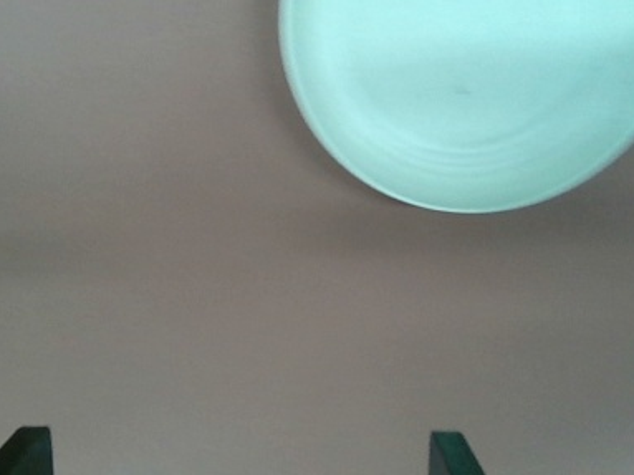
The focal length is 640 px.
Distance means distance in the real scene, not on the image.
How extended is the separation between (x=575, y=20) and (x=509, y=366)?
0.240m

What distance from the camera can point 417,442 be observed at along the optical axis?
1.628ft

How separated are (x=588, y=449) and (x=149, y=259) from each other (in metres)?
0.357

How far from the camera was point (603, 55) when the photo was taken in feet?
1.240

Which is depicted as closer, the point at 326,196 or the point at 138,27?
the point at 138,27

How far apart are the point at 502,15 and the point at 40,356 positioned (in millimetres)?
393

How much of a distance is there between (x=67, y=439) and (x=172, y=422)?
0.087 metres

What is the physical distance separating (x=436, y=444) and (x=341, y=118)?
26.9 centimetres

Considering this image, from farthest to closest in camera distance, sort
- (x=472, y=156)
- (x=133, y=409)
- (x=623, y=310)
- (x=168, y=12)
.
(x=133, y=409) > (x=623, y=310) > (x=472, y=156) > (x=168, y=12)

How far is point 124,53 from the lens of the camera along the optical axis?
0.383m

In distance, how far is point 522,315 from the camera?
453 millimetres

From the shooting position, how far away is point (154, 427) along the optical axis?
0.492 metres

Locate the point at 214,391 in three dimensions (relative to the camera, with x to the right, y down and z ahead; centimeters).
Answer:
(-7.7, 11.4, 47.9)

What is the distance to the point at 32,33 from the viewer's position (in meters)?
0.378

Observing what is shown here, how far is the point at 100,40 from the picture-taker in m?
0.380

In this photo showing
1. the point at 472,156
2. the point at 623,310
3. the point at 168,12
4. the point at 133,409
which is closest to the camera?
the point at 168,12

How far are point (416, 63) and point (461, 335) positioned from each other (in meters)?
0.194

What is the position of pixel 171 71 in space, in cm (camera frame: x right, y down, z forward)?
(-9.0, -10.2, 38.8)

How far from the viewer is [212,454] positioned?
1.646ft

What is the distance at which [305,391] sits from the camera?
478mm

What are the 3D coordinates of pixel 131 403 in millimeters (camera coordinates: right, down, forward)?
(-141, 125, 483)

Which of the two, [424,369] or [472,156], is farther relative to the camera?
[424,369]

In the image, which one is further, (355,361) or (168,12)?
(355,361)
